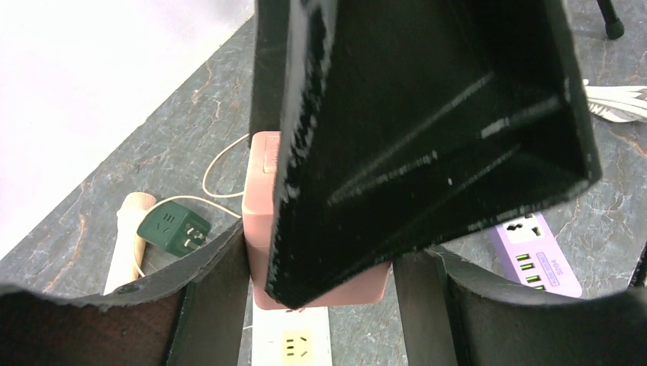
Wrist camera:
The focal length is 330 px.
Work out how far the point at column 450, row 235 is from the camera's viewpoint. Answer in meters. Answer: Approx. 0.076 m
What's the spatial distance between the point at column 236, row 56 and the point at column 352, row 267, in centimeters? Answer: Approx. 61.9 cm
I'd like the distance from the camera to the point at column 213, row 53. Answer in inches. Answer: Approx. 25.1 in
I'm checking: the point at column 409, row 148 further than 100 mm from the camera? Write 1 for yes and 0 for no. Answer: 0
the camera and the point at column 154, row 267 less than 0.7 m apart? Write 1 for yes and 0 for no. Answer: 1
